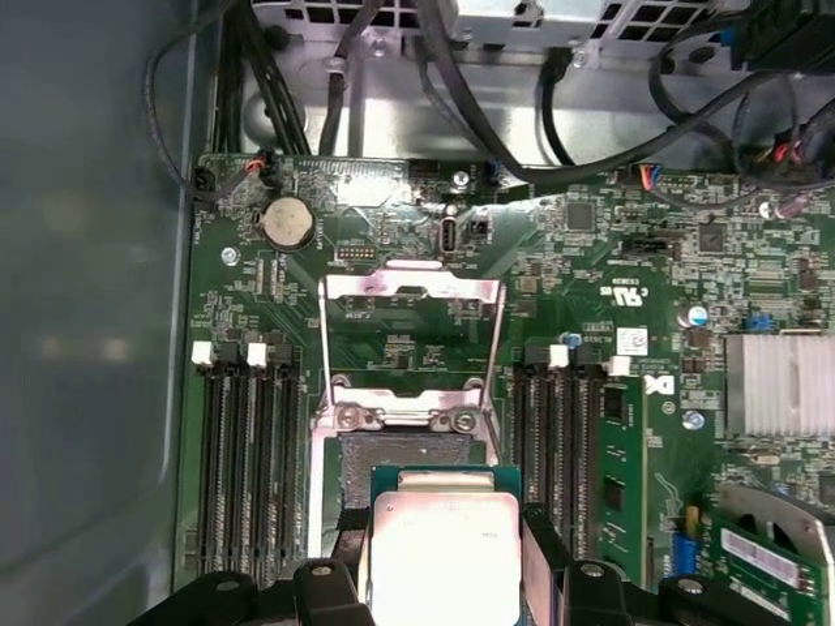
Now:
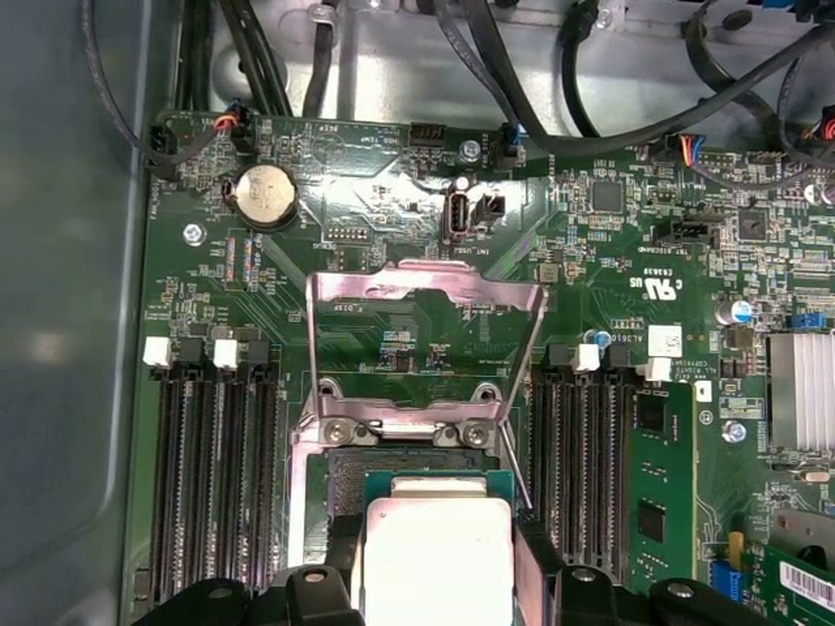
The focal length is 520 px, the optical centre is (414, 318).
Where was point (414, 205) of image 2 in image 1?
[412, 228]
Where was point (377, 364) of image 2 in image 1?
[382, 362]
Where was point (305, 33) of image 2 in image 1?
[321, 80]
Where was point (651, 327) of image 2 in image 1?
[619, 330]
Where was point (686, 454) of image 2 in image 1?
[639, 437]
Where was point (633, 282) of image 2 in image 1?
[603, 290]
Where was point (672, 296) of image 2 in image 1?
[638, 302]
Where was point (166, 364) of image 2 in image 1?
[209, 363]
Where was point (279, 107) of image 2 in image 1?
[299, 146]
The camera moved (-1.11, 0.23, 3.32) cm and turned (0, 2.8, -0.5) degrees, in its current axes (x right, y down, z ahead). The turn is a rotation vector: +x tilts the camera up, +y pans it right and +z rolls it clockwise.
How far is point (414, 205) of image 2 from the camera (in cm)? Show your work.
Same point in image 1: (412, 228)
Lens distortion: small
Without the rotation = (412, 228) rotated by (0, -2.8, 0.5) degrees = (387, 228)
Shift in x = 387 − 414 = -27 px
Pixels from centre = 387 − 414 = -27 px
Depth = (focal length × move right − pixels from centre × move ahead) / shift = (520 × (-1.11) − (-27) × 3.32) / (-27) = (-577.2 − (-89.64)) / (-27) = -487.56 / (-27) = 18.1 cm
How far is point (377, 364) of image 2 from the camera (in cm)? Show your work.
Same point in image 1: (382, 362)
Lens distortion: small
Without the rotation = (382, 362) rotated by (0, -2.8, 0.5) degrees = (356, 362)
Shift in x = 356 − 377 = -21 px
Pixels from centre = 356 − 414 = -58 px
Depth = (focal length × move right − pixels from centre × move ahead) / shift = (520 × (-1.11) − (-58) × 3.32) / (-21) = (-577.2 − (-192.56)) / (-21) = -384.64 / (-21) = 18.3 cm
